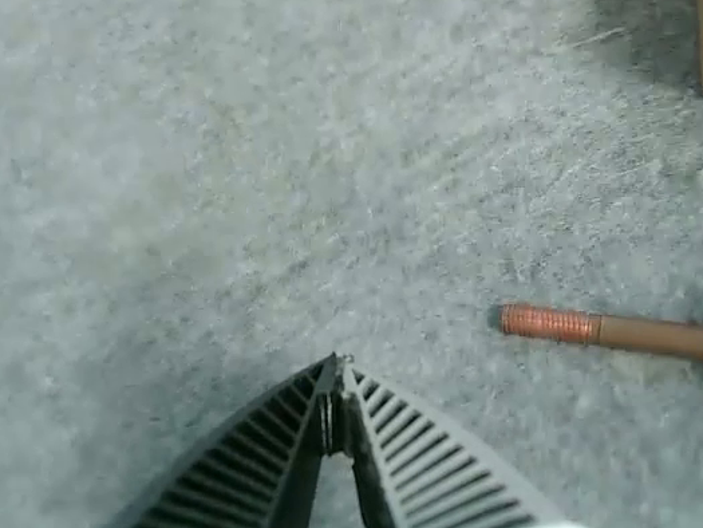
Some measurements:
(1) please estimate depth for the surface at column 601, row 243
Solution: The camera is 18.9 cm from the surface at column 601, row 243.
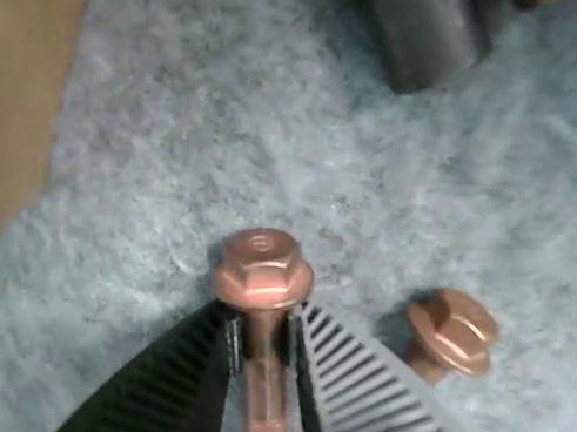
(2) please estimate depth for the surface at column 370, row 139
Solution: The camera is 10.7 cm from the surface at column 370, row 139.
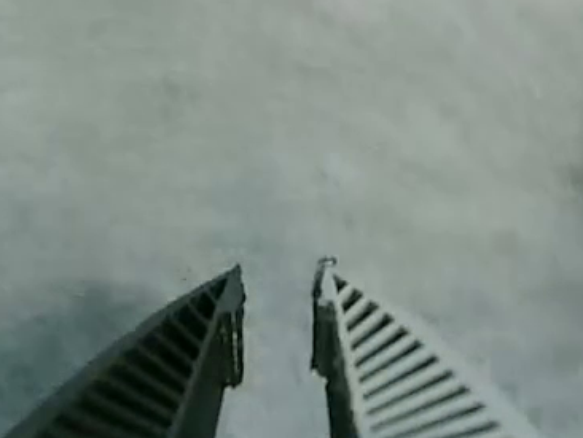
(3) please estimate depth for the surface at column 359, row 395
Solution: The camera is 9.6 cm from the surface at column 359, row 395.
